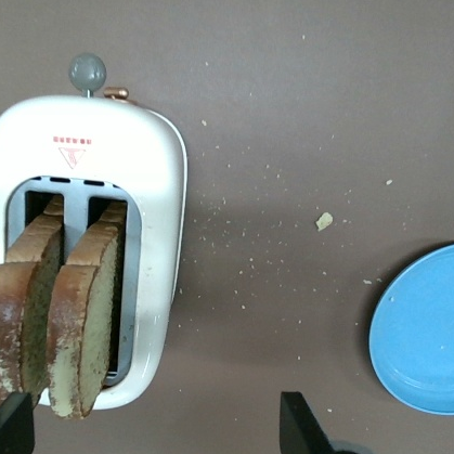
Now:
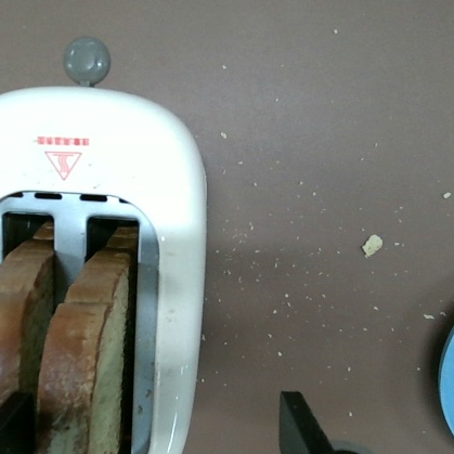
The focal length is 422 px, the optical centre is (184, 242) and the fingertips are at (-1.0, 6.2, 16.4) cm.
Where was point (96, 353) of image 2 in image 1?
[87, 300]
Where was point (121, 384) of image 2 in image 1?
[108, 323]
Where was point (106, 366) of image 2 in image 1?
[95, 310]
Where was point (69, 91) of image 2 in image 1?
[76, 101]
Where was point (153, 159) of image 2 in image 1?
[139, 156]
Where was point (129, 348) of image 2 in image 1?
[116, 297]
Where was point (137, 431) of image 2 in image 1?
[122, 355]
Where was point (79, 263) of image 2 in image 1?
[81, 232]
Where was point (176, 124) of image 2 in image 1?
[159, 128]
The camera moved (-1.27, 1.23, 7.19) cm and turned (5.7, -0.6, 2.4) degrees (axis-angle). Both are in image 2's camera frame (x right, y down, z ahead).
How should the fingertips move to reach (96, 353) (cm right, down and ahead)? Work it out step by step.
In image 1: (87, 300)
Lens distortion: too large to triangulate
Depth by eye ≈ 14.6 cm
Right of the camera = (x − centre x) × depth ÷ focal length = (96 − 184) × 14.6 ÷ 422 = -3.0 cm
Down from the camera = (y − centre y) × depth ÷ focal length = (353 − 242) × 14.6 ÷ 422 = 3.8 cm
Offset = (right, down, depth) − fingertips = (-3.0, 3.8, 14.6) − (-1.0, 6.2, 16.4) = (-2.0, -2.4, -1.8) cm
Between the fingers? no
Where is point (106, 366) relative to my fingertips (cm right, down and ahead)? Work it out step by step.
In image 1: (95, 310)
Lens distortion: small, but the point shifts too little to triangulate reliably
Depth by eye ≈ 16.2 cm
Right of the camera = (x − centre x) × depth ÷ focal length = (106 − 184) × 16.2 ÷ 422 = -3.0 cm
Down from the camera = (y − centre y) × depth ÷ focal length = (366 − 242) × 16.2 ÷ 422 = 4.8 cm
Offset = (right, down, depth) − fingertips = (-3.0, 4.8, 16.2) − (-1.0, 6.2, 16.4) = (-2.0, -1.4, -0.2) cm
Between the fingers? maybe
